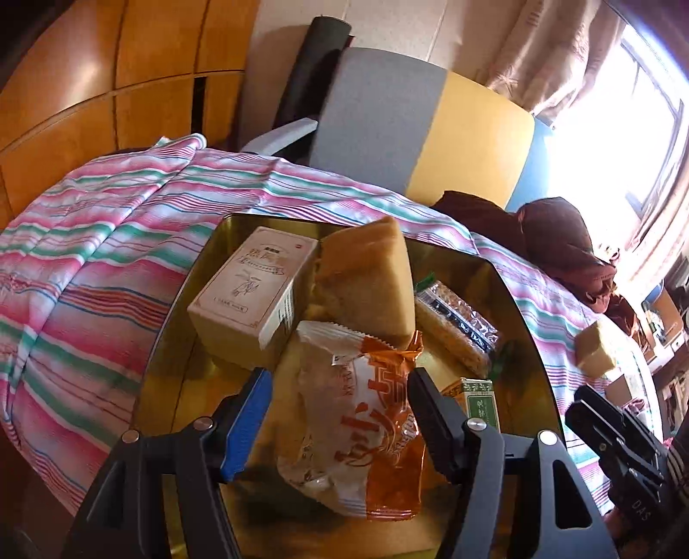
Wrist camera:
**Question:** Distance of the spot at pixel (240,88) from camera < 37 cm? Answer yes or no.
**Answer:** no

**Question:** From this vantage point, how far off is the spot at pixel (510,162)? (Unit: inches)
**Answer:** 28.1

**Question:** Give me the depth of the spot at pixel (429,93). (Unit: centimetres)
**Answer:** 65.9

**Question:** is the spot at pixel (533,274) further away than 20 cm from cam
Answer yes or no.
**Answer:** yes

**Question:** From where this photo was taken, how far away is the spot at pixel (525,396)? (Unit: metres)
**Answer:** 0.176

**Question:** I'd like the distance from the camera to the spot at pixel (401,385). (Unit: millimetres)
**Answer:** 119

